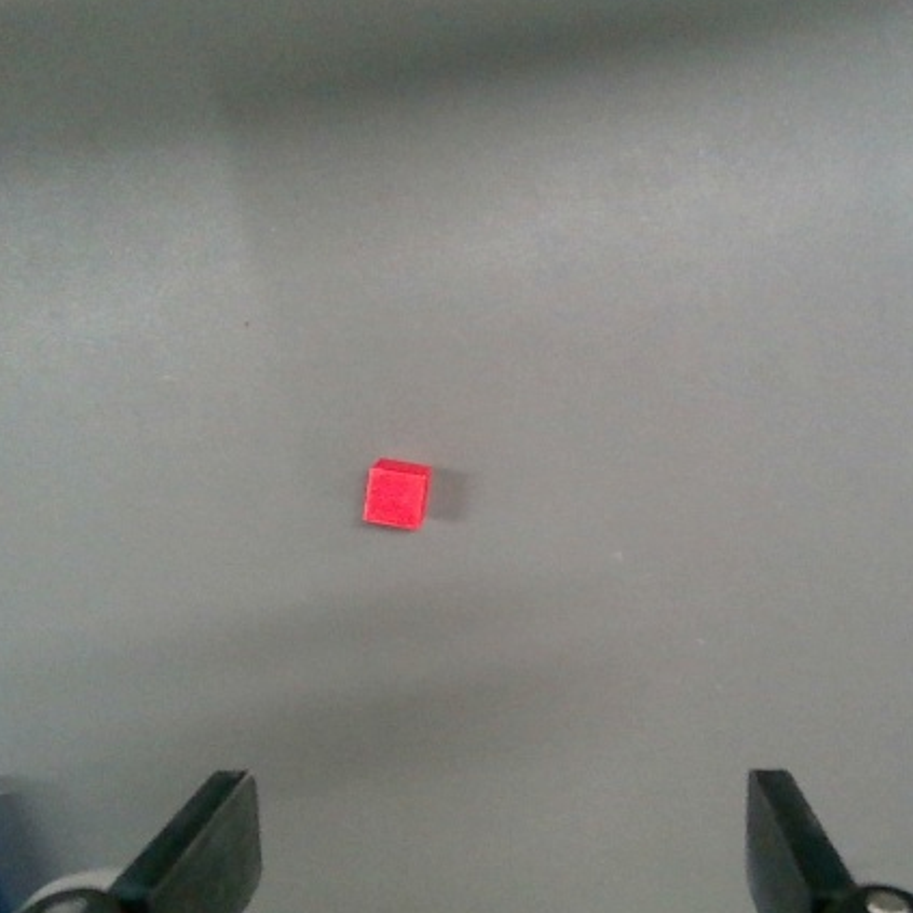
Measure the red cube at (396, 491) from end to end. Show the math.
Actual span ≈ 4.0 cm
Opposite edges: (391, 525), (401, 463)
Apparent span = √((401 − 391)² + (525 − 463)²) = 63 px
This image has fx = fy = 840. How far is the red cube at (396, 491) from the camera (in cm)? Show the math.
Distance = focal length × actual span ÷ apparent span = 840 × 4.0 ÷ 63 = 53.3 cm
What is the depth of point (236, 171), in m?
0.519
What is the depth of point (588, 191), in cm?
52.8
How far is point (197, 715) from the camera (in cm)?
58.7
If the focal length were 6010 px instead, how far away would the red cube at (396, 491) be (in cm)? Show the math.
Distance = focal length × actual span ÷ apparent span = 6010 × 4.0 ÷ 63 = 381.6 cm
